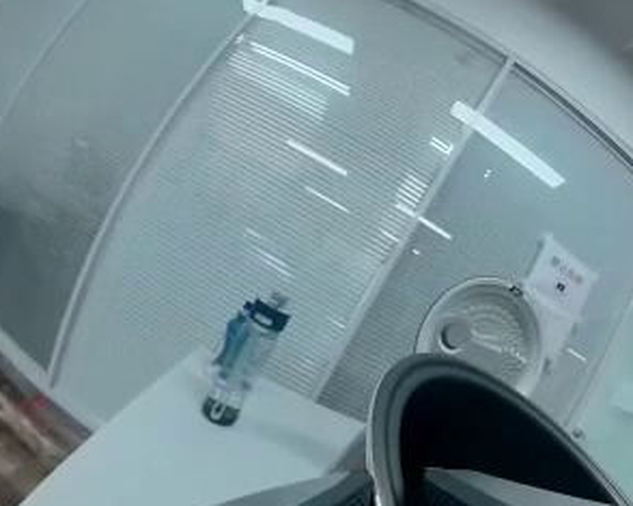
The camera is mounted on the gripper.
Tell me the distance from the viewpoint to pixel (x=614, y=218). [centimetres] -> Approx. 114.6 centimetres.
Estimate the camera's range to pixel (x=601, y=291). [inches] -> Approx. 43.8 inches.
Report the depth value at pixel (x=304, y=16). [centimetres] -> Approx. 139.4 centimetres.
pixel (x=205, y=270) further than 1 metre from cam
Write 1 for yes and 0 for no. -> 1
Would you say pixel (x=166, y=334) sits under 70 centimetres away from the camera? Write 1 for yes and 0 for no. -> 0
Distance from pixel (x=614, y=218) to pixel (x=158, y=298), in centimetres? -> Approx. 204.9 centimetres.
